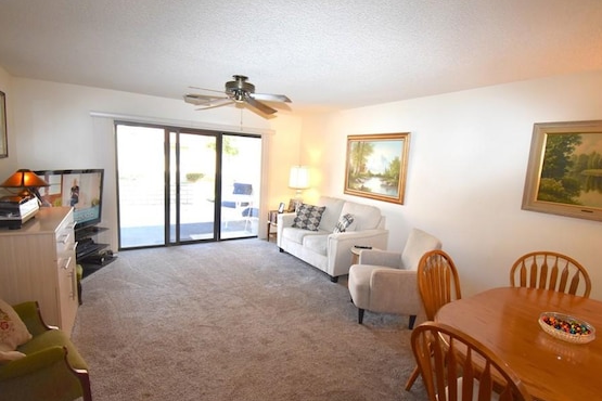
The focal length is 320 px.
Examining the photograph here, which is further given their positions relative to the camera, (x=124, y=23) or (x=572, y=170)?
(x=572, y=170)

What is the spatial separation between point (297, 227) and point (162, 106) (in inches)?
108

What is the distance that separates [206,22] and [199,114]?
10.4ft

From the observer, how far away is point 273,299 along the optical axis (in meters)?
3.42

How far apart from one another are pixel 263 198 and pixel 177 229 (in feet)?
5.30

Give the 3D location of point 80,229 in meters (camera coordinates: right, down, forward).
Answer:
(-2.76, 0.36, 3.85)

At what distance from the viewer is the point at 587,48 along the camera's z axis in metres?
2.29

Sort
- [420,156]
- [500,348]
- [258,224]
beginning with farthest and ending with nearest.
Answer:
1. [258,224]
2. [420,156]
3. [500,348]

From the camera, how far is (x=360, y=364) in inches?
95.8

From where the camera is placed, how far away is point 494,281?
3366 millimetres

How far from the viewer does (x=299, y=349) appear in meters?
2.56

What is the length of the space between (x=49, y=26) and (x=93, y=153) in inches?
97.1

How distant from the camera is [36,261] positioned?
6.83 feet

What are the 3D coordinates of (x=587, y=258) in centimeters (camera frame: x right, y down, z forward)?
(239, 49, 278)

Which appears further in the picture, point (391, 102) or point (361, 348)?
point (391, 102)

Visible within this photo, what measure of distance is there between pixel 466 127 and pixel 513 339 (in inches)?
105

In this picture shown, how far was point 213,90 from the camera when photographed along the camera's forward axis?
11.8 ft

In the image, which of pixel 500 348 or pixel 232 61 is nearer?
pixel 500 348

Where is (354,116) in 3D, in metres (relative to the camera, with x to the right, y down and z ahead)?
(0.82, -1.31, 5.07)

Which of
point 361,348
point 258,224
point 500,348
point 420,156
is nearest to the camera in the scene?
point 500,348

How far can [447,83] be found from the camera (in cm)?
338

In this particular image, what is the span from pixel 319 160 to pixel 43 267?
4417mm

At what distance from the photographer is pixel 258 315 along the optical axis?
3045 mm
